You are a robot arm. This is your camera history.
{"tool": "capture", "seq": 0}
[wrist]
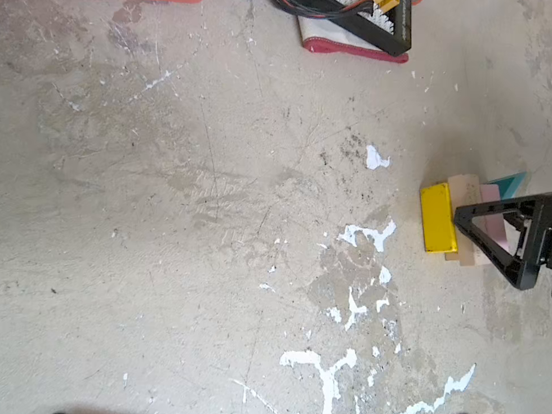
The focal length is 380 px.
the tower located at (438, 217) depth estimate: 356 millimetres.
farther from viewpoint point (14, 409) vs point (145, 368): Point (145, 368).
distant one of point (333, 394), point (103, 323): Point (333, 394).
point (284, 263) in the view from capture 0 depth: 280 millimetres.
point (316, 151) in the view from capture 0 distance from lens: 313 millimetres.
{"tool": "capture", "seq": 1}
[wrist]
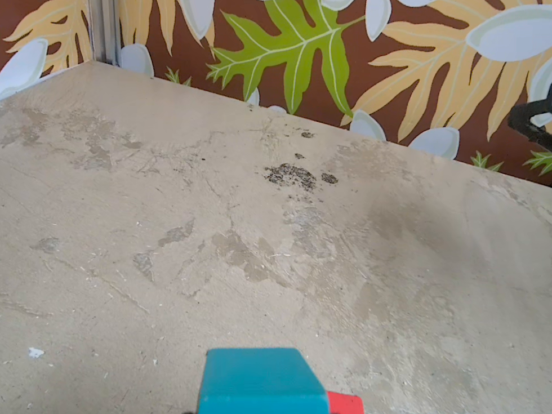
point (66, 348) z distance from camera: 212 millimetres.
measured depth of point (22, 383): 192 millimetres.
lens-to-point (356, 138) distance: 515 millimetres.
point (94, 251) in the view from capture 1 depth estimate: 273 millimetres.
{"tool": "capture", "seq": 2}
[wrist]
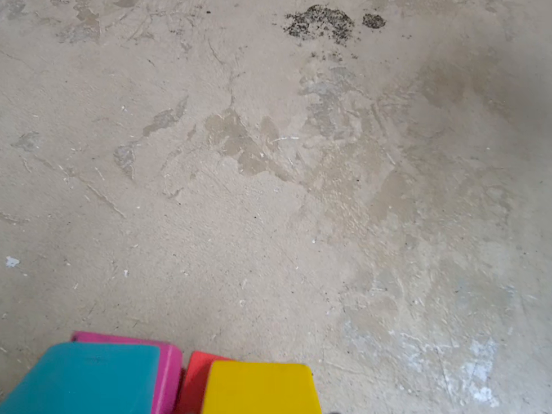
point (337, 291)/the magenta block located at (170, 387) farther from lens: Point (337, 291).
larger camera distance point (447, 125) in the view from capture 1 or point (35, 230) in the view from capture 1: Point (447, 125) in the view from capture 1.
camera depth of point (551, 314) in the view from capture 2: 199 millimetres.
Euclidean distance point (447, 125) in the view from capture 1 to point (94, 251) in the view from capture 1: 513 millimetres.
